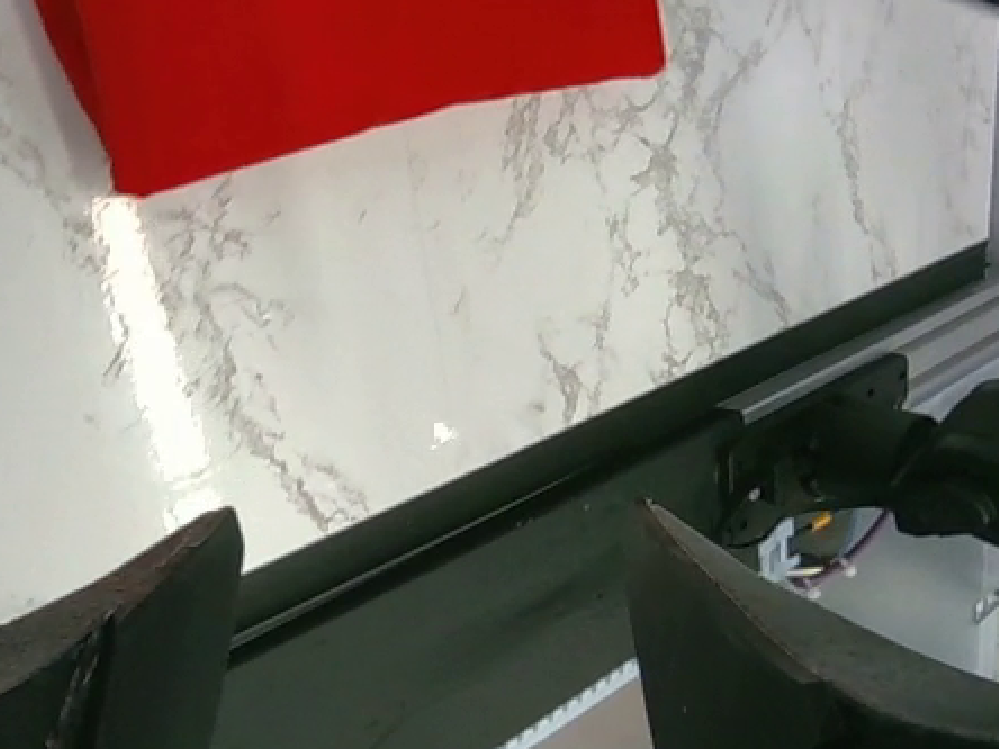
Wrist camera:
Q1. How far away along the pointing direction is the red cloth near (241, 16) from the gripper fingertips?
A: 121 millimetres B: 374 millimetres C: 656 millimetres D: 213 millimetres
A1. D: 213 millimetres

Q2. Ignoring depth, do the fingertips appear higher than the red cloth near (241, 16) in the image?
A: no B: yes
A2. A: no

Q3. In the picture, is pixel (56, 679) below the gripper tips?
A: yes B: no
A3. A: yes

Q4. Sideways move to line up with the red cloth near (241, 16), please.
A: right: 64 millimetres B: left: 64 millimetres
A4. B: left: 64 millimetres

